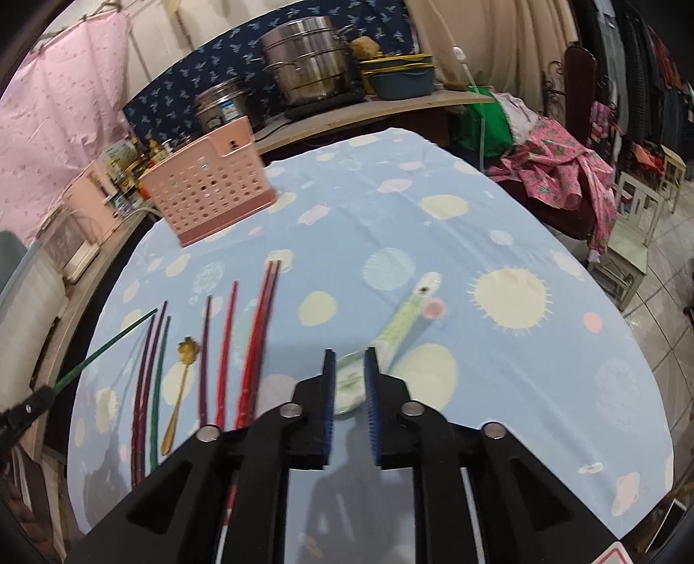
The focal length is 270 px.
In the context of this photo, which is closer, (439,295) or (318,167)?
(439,295)

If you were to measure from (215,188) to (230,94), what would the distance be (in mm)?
719

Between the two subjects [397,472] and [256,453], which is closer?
[256,453]

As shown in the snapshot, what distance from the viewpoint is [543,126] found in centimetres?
63.5

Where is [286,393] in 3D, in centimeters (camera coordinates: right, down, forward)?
(-4.5, 7.3, 18.0)

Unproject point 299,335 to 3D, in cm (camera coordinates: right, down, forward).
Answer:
(-3.9, 3.5, 21.1)

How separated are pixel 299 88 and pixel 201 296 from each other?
0.786 m

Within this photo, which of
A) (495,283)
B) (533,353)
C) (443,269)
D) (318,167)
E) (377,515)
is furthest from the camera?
(318,167)

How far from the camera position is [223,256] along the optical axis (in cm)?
31.9

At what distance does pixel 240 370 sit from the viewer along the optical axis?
20.3 cm

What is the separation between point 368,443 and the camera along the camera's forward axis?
0.145 metres

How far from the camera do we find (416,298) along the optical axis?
0.202 meters

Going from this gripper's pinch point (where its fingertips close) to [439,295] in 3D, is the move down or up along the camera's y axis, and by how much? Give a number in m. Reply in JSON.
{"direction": "up", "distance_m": 0.033}

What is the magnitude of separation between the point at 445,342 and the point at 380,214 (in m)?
0.169

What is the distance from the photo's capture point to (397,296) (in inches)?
8.34

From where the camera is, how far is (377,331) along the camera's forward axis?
7.74 inches

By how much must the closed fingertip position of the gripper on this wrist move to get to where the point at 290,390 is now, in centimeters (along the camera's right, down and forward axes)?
(-4.3, 3.4, 5.2)

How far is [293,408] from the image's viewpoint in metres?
0.078

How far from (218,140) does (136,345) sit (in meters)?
0.327

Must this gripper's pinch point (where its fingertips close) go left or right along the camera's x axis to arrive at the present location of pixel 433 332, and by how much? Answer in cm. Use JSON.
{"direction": "right", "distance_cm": 5.9}

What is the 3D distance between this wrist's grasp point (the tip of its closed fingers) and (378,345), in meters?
0.058

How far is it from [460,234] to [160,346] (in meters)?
0.343

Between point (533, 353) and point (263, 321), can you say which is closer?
point (533, 353)

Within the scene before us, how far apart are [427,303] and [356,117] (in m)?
0.619

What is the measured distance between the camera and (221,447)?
61 millimetres

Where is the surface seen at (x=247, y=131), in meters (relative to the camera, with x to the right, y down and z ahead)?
(-0.159, -0.251, 0.345)

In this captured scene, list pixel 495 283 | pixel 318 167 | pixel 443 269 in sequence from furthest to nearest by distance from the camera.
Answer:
pixel 318 167
pixel 443 269
pixel 495 283
